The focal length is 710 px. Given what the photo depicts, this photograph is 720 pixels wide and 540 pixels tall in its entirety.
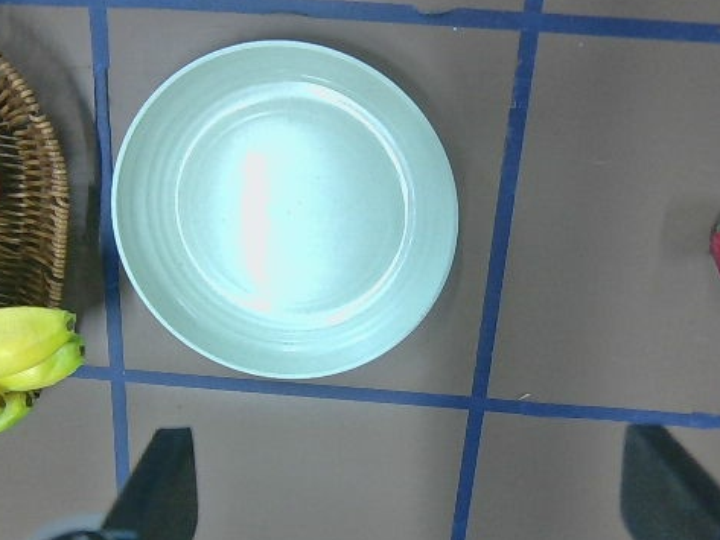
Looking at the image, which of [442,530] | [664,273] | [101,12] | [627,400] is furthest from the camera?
[442,530]

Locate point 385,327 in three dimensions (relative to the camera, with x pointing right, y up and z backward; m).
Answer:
(0.016, -0.035, -0.429)

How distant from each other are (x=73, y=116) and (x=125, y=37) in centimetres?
5.7

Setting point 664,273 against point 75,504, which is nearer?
point 664,273

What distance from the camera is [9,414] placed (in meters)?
0.41

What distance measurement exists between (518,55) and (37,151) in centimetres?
27.4

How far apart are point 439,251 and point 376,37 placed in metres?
0.12

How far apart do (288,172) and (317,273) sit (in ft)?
0.21

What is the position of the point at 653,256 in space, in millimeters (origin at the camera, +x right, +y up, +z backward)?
(176, 8, -426)

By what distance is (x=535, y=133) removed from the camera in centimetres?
40.5

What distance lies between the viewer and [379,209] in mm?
415

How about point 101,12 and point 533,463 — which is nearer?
point 101,12

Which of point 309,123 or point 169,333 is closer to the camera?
point 309,123

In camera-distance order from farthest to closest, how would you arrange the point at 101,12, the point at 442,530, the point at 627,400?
1. the point at 442,530
2. the point at 627,400
3. the point at 101,12

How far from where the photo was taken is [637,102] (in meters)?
0.40

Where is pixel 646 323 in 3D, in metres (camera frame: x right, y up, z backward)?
(0.177, -0.033, -0.441)

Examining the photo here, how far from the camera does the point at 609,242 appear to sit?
425 mm

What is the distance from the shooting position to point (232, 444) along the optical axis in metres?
0.49

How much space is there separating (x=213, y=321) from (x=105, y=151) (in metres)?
0.12

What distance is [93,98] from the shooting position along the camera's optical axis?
1.350 feet

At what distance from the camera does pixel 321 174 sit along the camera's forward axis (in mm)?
412

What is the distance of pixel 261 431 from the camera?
483mm

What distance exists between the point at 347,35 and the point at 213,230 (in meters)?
0.14
